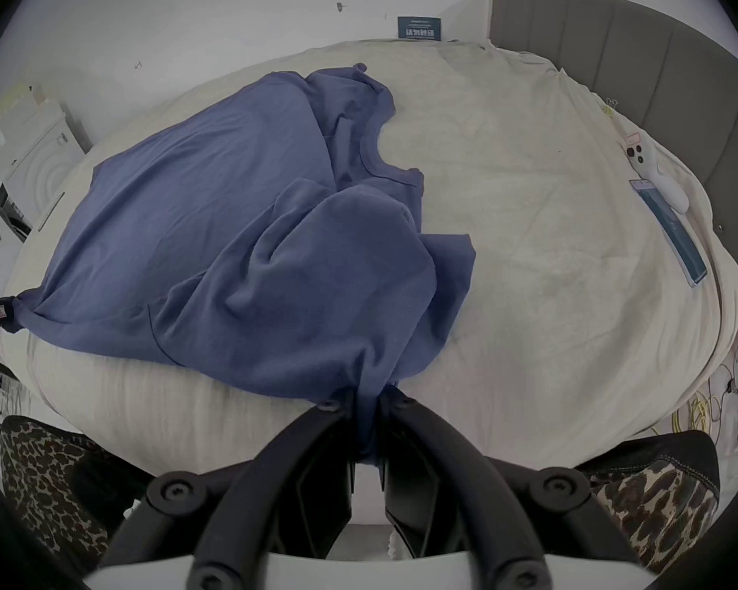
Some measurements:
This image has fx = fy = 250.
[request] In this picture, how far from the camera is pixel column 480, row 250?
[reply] about 15.6 centimeters
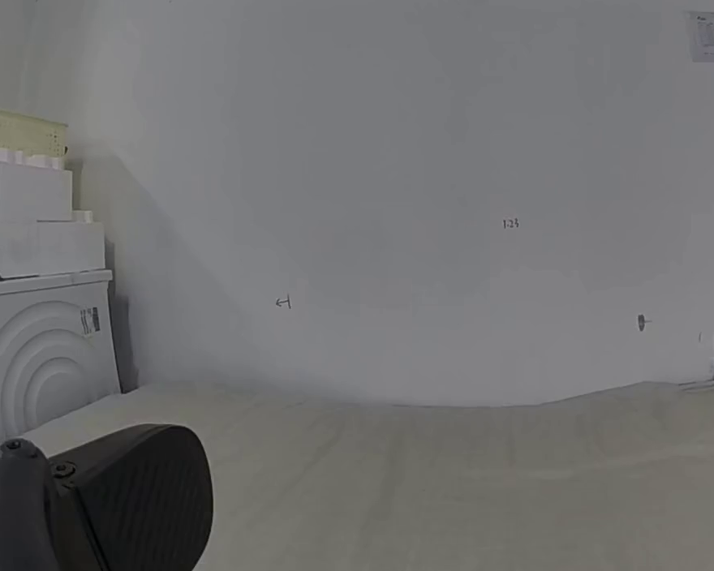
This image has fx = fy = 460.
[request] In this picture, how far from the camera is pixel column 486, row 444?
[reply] about 90.1 centimeters
